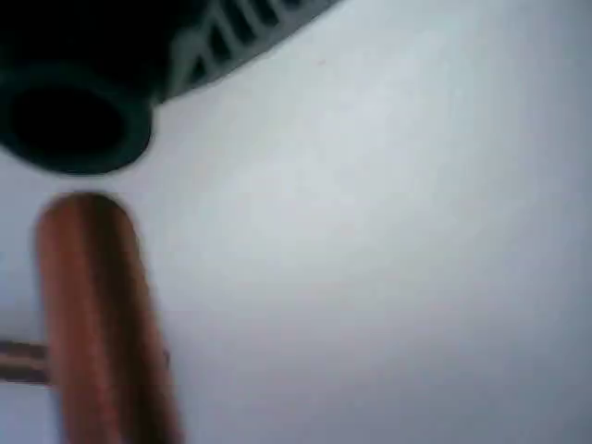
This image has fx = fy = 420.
As far as I can tell, the point at 465,357 is 21.2 cm from the camera.
As far as I can tell, the point at 562,408 is 19.9 cm from the camera.
As far as I can tell, the point at 470,352 is 21.2 cm from the camera.
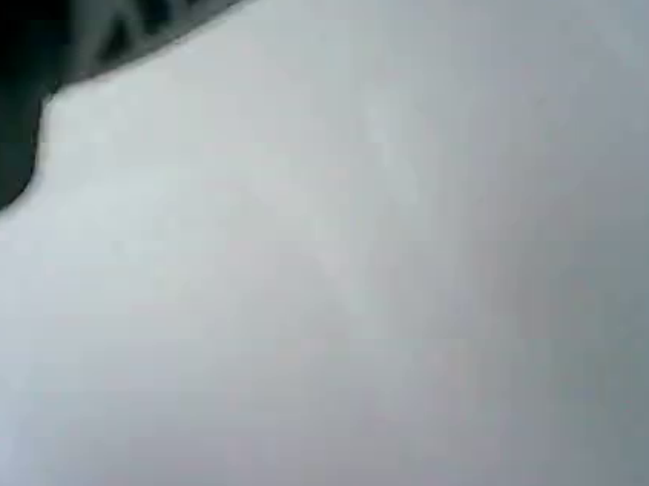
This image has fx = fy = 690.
As far as I can tell, the point at 109,92 is 19.4 cm from the camera.
As far as I can tell, the point at 109,101 is 19.5 cm from the camera.
As far as I can tell, the point at 227,29 is 18.9 cm from the camera.
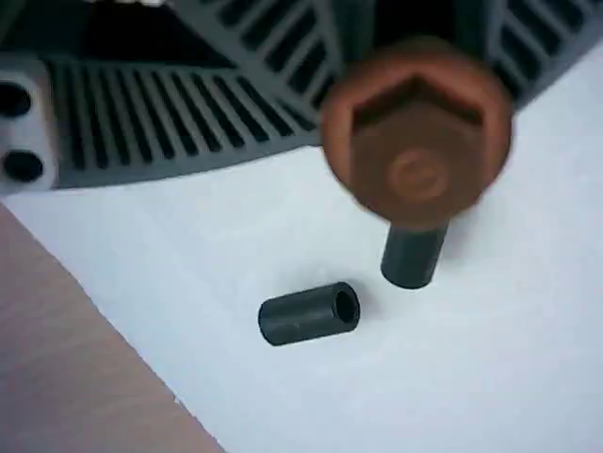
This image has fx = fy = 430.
As far as I can tell, the point at 207,418 is 21.3 cm from the camera.
As far as I can tell, the point at 203,355 is 22.5 cm from the camera.
As far as I can tell, the point at 160,377 is 21.6 cm from the camera.
